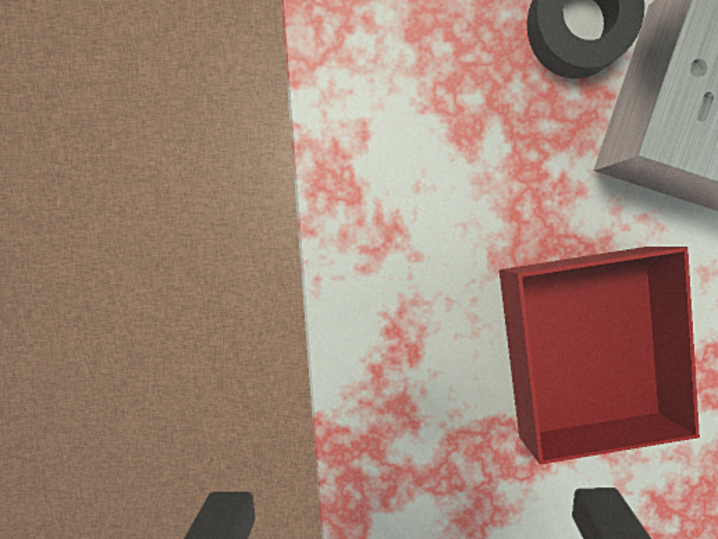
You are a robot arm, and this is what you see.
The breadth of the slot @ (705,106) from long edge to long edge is 5 mm.
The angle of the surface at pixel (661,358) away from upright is 1 deg.
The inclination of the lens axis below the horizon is 87 deg.
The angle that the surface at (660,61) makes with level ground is 90 deg.
